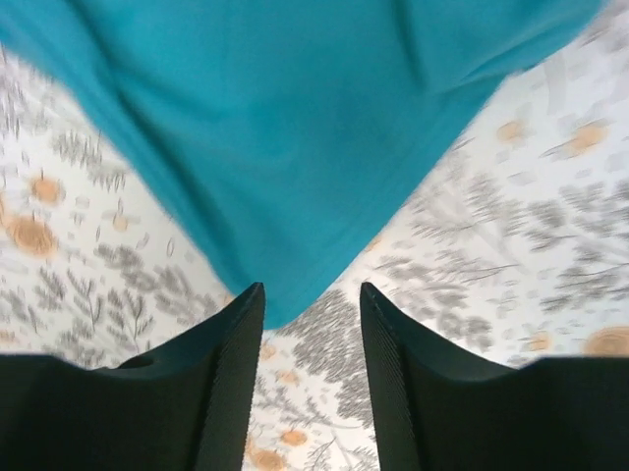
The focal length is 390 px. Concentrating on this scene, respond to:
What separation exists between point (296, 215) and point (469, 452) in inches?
7.72

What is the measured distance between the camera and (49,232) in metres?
0.252

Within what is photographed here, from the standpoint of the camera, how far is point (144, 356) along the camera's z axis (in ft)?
0.257

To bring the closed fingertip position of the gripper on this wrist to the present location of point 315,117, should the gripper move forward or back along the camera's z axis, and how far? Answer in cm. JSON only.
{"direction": "forward", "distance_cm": 6.3}

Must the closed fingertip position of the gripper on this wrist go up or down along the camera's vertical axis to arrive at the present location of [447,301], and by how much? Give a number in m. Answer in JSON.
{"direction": "down", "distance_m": 0.022}

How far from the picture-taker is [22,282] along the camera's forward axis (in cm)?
27.0

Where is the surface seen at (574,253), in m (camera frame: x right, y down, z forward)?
(0.162, 0.009, 0.239)

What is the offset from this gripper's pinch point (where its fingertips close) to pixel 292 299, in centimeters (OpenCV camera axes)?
(-1.4, 2.1, 11.2)

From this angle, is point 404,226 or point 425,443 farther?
point 404,226

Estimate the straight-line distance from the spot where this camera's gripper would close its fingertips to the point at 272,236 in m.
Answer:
0.101

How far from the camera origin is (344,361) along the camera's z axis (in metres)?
0.285

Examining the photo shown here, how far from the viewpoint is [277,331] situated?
0.276 meters

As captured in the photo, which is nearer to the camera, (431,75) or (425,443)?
(425,443)

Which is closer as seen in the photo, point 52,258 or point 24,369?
point 24,369

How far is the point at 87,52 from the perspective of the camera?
0.668 feet

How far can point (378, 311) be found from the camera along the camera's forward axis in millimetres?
109

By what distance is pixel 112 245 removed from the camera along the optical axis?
0.833 ft

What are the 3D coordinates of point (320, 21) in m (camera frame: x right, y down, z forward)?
(0.003, -0.110, 0.193)

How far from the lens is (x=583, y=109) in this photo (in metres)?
0.204

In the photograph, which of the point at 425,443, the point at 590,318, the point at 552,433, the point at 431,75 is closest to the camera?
the point at 552,433

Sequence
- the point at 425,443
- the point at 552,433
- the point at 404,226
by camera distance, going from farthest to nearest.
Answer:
the point at 404,226
the point at 425,443
the point at 552,433

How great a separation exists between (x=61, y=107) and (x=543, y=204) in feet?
0.936

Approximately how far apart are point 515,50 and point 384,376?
176 mm

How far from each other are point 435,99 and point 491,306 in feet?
0.467

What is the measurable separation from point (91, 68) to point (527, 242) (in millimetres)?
271

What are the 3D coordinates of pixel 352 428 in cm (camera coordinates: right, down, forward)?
(3.1, 15.5, 31.5)

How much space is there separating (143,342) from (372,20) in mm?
263
